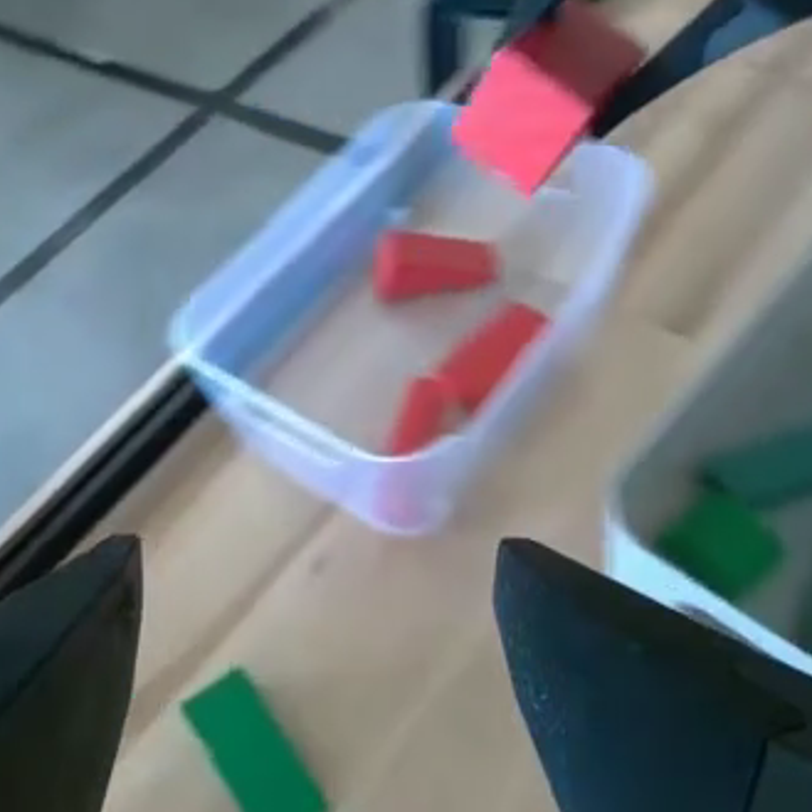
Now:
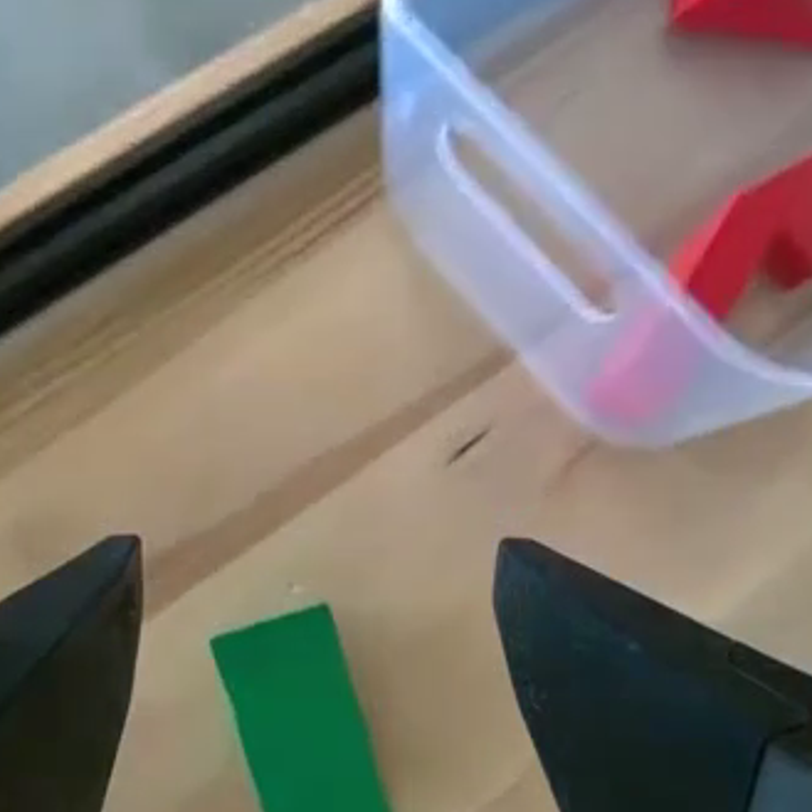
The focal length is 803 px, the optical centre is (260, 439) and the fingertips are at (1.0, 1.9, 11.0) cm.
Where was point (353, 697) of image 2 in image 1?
[282, 728]
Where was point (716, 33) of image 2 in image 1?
[406, 297]
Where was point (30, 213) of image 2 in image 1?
[44, 506]
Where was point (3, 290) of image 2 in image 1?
[33, 553]
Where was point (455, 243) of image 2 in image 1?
[282, 456]
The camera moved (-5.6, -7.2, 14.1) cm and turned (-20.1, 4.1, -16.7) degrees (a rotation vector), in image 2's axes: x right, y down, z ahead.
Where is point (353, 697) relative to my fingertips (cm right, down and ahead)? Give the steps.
Same point in image 1: (282, 728)
Lens distortion: small
Without the rotation = (282, 728) rotated by (20.1, -4.1, 16.7) degrees = (185, 425)
Shift in y = 425 - 697 = -272 px
Pixels from centre = 425 - 439 = -14 px
Depth = (focal length × move down - pixels from centre × move ahead) / shift = (803 × (-7.2) - (-14) × 14.1) / (-272) = (-5781.6 - (-197.4)) / (-272) = -5584.2 / (-272) = 20.5 cm
Right of the camera = (x - centre x) × depth / focal length = (353 - 260) × 20.5 / 803 = 2.4 cm
Down from the camera = (y - centre y) × depth / focal length = (697 - 439) × 20.5 / 803 = 6.6 cm
Offset = (right, down, depth) - fingertips = (2.4, 6.6, 20.5) - (1.0, 1.9, 11.0) = (1.4, 4.7, 9.5) cm
Between the fingers? no
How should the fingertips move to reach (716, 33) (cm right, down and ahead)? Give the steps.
Same point in image 1: (406, 297)
Lens distortion: small
Without the rotation = (406, 297) rotated by (20.1, -4.1, 16.7) degrees = (444, 30)
Shift in x = 444 - 716 = -272 px
Pixels from centre = 444 - 260 = 184 px
Depth = (focal length × move right - pixels from centre × move ahead) / shift = (803 × (-5.6) - 184 × 14.1) / (-272) = (-4496.8 - 2594.4) / (-272) = -7091.2 / (-272) = 26.1 cm
Right of the camera ≈ 15.1 cm
Down from the camera ≈ -13.4 cm
Offset = (right, down, depth) - fingertips = (15.1, -13.4, 26.1) - (1.0, 1.9, 11.0) = (14.1, -15.3, 15.1) cm
Between the fingers? no
